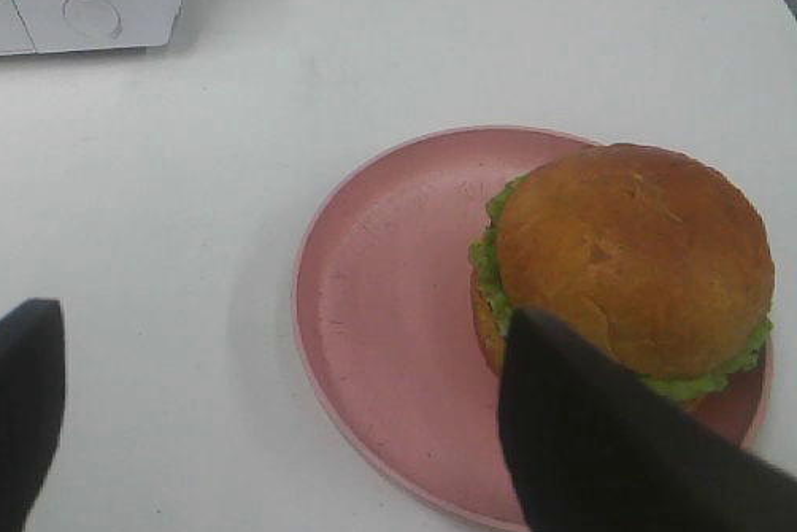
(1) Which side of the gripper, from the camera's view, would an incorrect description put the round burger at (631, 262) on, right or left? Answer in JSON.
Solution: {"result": "left"}
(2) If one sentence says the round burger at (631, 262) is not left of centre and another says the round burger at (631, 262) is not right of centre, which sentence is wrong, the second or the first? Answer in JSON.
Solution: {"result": "the second"}
